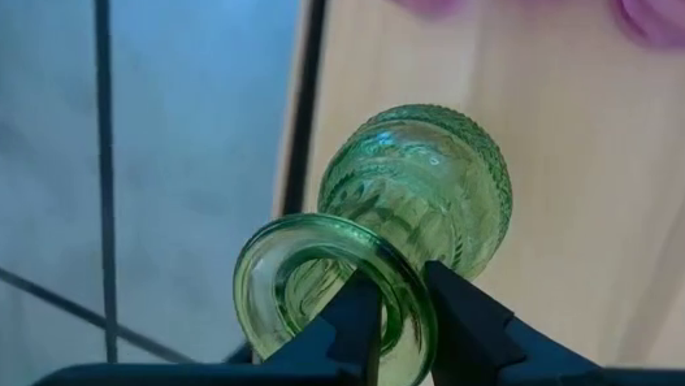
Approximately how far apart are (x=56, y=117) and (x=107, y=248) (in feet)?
1.74

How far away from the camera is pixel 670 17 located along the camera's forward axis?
0.601ft

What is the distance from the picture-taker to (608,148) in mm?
207

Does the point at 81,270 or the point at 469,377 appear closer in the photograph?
the point at 469,377

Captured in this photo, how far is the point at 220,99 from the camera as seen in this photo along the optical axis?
1315 millimetres

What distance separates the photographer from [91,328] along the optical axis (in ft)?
5.97

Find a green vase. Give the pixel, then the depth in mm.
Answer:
[421,208], 124 mm

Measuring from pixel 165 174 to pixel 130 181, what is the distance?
0.568ft

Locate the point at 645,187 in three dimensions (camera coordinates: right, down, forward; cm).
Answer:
(15.2, -0.3, 20.3)

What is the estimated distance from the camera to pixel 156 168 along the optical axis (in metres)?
1.48

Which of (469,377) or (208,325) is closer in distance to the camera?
(469,377)

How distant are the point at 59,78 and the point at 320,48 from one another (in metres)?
1.69

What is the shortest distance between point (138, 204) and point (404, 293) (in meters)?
1.65

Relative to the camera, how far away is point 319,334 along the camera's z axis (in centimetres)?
6.6

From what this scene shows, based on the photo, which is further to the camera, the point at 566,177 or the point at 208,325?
the point at 208,325

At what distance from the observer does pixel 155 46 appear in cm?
137.2

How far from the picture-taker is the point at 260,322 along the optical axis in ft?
0.35

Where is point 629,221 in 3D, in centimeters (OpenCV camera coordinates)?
(14.8, 1.5, 20.9)
